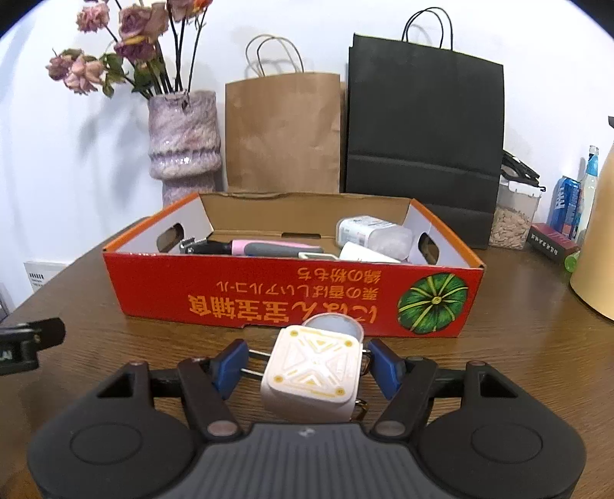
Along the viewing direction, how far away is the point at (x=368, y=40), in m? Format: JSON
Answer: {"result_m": 0.304}
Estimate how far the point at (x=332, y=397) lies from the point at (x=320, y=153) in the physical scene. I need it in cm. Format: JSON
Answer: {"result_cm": 40.2}
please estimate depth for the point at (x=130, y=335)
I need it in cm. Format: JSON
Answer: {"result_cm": 21.9}
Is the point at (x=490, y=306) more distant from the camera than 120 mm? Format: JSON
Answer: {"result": true}
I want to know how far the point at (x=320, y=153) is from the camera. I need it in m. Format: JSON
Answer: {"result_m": 0.423}
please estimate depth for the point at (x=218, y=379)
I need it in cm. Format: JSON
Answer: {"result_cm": 9.6}
